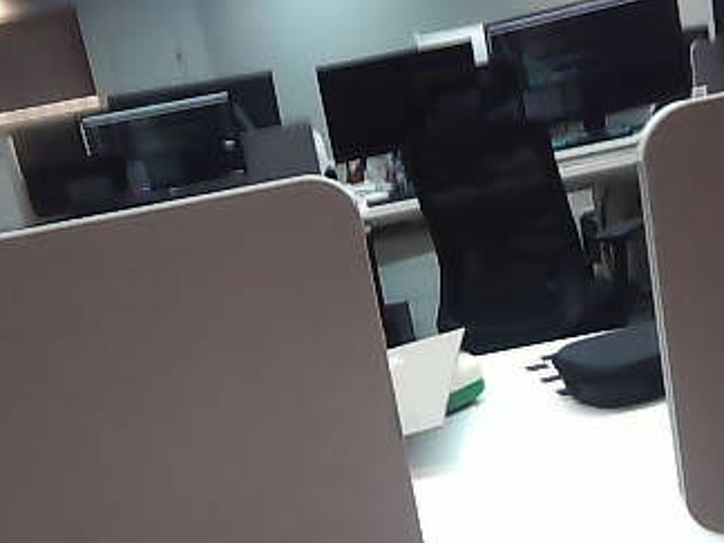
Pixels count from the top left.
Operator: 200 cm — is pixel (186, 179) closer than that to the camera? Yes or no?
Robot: No
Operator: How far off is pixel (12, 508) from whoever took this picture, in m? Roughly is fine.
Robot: 0.73 m
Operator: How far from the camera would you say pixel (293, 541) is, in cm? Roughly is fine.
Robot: 75 cm
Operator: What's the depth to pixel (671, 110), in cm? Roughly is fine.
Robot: 70 cm
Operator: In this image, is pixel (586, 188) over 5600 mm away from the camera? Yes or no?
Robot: No
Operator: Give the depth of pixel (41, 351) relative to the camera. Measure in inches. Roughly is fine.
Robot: 28 in
